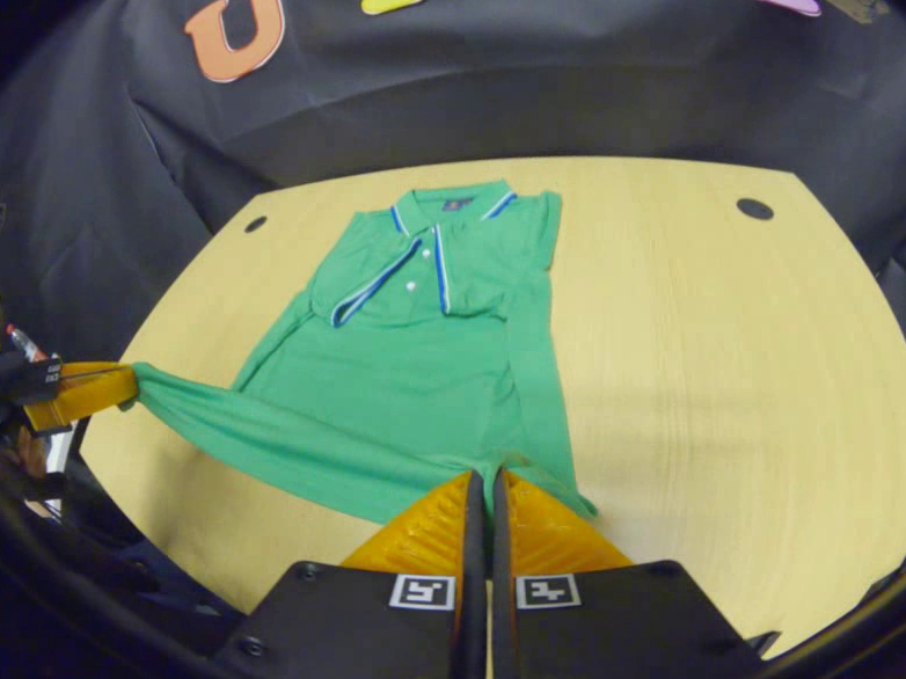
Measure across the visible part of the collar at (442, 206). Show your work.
Real size ≈ 17.5 cm
Edge pixels: (391, 217), (513, 191)
Size in pixels = sqrt((513 - 391)^2 + (217 - 191)^2) = 125 px
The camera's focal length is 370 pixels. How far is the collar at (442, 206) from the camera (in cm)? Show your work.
Depth = focal length * real size / size in pixels = 370 * 17.5 / 125 = 51.8 cm
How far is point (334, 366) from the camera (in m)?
0.335
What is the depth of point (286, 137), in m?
0.585
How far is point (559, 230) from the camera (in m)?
0.420
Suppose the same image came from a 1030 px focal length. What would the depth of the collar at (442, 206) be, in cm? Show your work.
Depth = focal length * real size / size in pixels = 1030 * 17.5 / 125 = 144.2 cm
